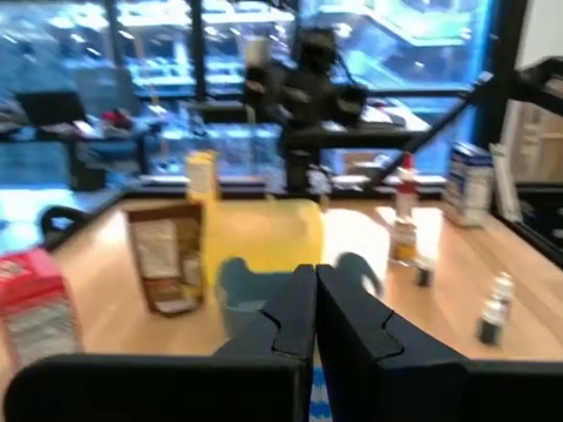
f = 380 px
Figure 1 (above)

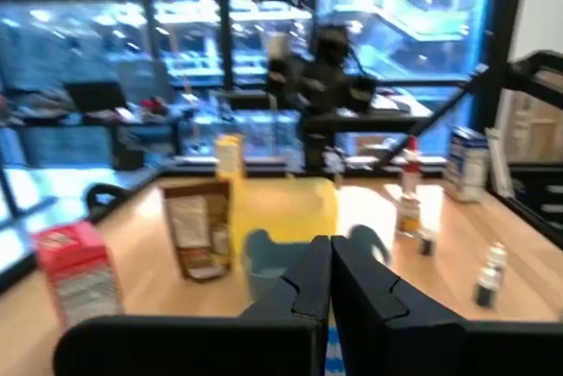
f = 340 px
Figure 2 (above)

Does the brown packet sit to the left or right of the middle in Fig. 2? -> Left
